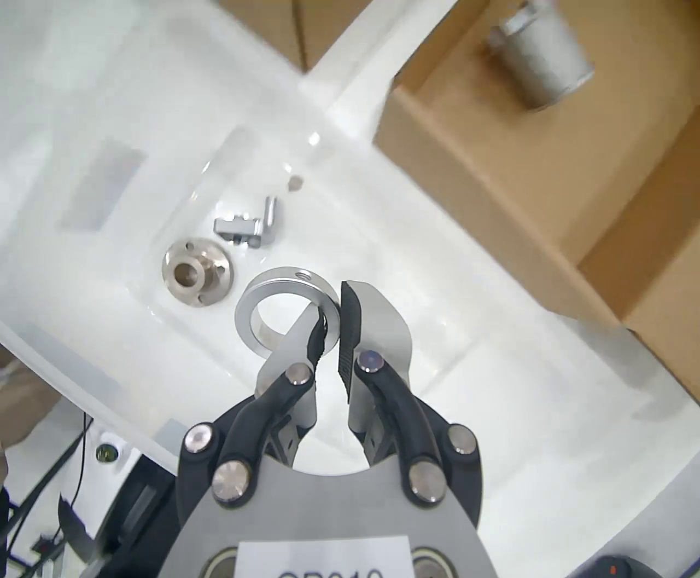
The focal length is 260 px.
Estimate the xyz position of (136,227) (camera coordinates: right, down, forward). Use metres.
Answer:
(-0.166, -0.048, 0.213)

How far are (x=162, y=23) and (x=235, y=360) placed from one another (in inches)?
11.00

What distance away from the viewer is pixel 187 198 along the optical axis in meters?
0.21

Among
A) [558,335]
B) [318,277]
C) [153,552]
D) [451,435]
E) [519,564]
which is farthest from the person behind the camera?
[153,552]

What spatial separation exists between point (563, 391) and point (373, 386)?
277 mm

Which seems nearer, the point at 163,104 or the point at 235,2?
the point at 235,2

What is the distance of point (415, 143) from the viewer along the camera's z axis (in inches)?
6.07

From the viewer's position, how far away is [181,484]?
0.06 m

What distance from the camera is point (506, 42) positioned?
6.37 inches

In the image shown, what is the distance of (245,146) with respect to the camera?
0.668 ft

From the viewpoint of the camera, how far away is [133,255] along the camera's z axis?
21.7 centimetres

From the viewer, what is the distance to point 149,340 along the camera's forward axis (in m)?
0.23

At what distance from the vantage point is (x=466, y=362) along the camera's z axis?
0.24m

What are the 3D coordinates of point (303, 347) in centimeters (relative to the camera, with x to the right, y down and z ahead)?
(-1.4, 2.2, 9.8)

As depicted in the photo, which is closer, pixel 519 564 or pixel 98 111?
pixel 98 111

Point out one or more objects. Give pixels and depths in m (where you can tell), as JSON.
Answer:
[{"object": "round flanged hub", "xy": [196, 271], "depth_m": 0.208}, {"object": "small angular grey bracket", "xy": [250, 226], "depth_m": 0.204}, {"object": "clear plastic tray", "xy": [438, 327]}, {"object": "silver metal ring", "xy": [276, 302]}]

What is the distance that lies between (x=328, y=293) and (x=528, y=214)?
19.3 centimetres

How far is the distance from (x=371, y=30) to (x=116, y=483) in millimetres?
819
